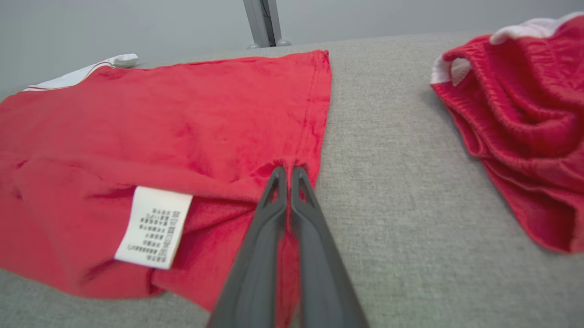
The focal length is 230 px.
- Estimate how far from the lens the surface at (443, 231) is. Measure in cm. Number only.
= 10.6
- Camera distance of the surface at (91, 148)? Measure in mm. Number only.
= 179
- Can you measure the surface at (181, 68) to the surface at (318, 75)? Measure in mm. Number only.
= 154
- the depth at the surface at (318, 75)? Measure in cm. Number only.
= 19.8
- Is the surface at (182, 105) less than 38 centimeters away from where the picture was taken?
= yes
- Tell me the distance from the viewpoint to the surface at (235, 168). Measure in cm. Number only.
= 14.0
